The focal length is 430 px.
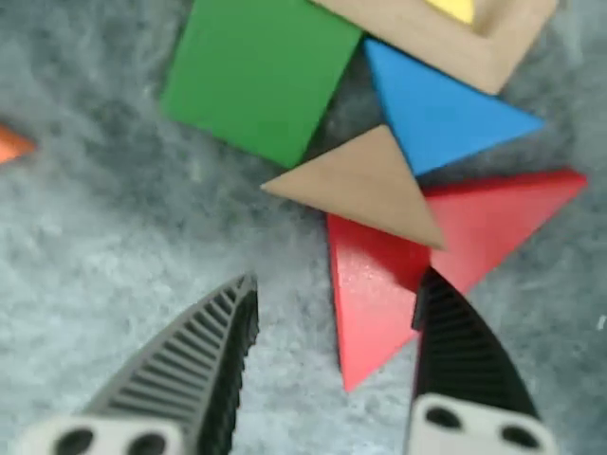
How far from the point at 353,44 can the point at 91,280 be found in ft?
0.32

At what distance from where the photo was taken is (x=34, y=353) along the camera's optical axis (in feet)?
0.46

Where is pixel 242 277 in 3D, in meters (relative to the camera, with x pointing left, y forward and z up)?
(0.014, 0.118, -0.015)

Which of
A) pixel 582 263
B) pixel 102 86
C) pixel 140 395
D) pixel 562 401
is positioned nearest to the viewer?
pixel 140 395

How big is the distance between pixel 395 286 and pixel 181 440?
2.87 inches

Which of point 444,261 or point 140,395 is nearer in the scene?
point 140,395

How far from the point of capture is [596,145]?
0.366ft

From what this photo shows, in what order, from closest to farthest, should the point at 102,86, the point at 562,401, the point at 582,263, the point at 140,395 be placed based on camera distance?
the point at 140,395 → the point at 102,86 → the point at 582,263 → the point at 562,401

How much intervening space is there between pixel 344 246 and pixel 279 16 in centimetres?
5.8

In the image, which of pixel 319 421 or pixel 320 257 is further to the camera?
pixel 319 421

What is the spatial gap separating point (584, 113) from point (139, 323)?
0.14m

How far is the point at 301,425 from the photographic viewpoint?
0.16m

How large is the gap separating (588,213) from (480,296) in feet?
0.12

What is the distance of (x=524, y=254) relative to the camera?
128 millimetres

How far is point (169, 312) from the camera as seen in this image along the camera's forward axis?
0.13 meters

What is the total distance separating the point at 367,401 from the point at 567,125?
0.351 ft

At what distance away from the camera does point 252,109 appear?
0.312 ft

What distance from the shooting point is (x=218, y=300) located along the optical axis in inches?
4.29

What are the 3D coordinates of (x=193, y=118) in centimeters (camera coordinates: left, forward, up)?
(2.2, 9.6, 2.3)

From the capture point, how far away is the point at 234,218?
11.9 centimetres

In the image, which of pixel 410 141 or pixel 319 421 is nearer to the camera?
pixel 410 141

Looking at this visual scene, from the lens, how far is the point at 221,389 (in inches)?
3.45

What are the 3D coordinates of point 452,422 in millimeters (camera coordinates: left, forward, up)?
(-27, 73, -34)
